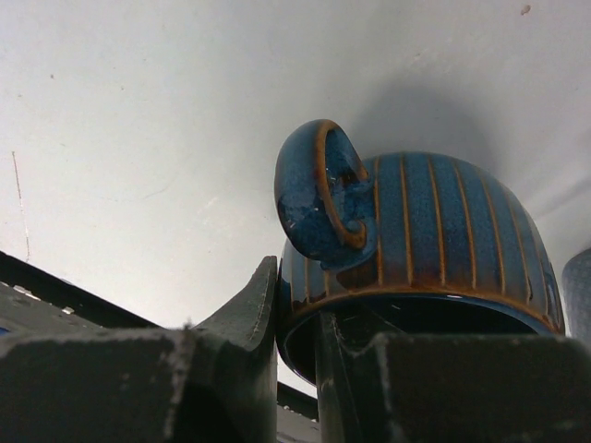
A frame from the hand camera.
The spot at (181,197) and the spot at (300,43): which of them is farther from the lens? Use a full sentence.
Of the spot at (181,197) and the spot at (300,43), the one sitting further away is the spot at (181,197).
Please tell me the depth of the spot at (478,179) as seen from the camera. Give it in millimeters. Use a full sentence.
Relative to the camera, the spot at (478,179) sits at a depth of 101 millimetres.
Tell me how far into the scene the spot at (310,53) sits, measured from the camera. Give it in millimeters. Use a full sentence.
From the lens, the spot at (310,53) is about 113 millimetres away.
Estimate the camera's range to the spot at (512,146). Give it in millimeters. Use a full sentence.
Looking through the camera, the spot at (512,146) is about 128 millimetres away.
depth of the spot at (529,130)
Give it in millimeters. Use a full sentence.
The photo places the spot at (529,130) at a depth of 123 millimetres.
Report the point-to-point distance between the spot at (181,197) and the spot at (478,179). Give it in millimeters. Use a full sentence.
In the real scene, the spot at (181,197) and the spot at (478,179) are separated by 116 millimetres, point to point.
